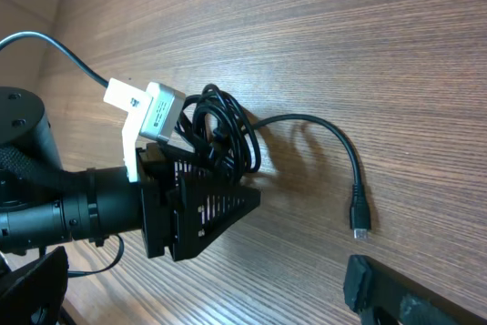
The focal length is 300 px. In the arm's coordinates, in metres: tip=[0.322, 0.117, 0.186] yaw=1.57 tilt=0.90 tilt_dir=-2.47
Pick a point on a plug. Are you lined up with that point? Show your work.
Plug: at (360, 221)
Where the gripper would land if lowered vertically: (358, 245)
Error right in the image ≈ 0.006 m
Error up in the image ≈ 0.020 m
Image right, in the arm's axes = (cos(yaw), sin(yaw)) = (cos(1.57), sin(1.57)) = (0.001, 1.000)
Image up, in the arm's axes = (-sin(yaw), cos(yaw)) = (-1.000, 0.001)
Move = error right · image right + error up · image up = 0.006 · (0.001, 1.000) + 0.020 · (-1.000, 0.001) = (-0.020, 0.006) m
Target = tip + move = (0.322, 0.117) + (-0.020, 0.006) = (0.302, 0.123) m
Length of the move = √((-0.020)² + 0.006²) = 0.021 m
Lined up (within 0.02 m)? 0.021 ≥ 0.02, so no
